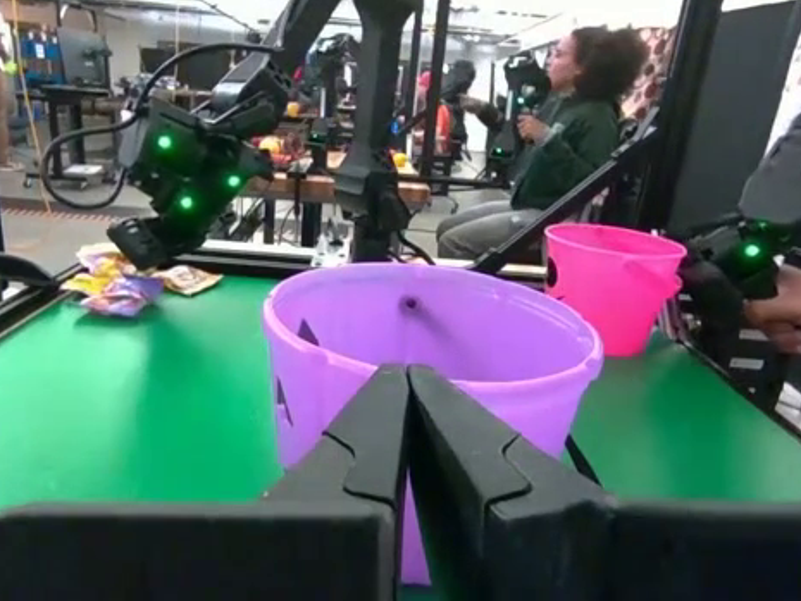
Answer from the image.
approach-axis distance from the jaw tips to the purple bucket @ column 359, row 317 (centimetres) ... 25.3
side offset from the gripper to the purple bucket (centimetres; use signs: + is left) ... 1.2
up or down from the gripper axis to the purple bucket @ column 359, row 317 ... down
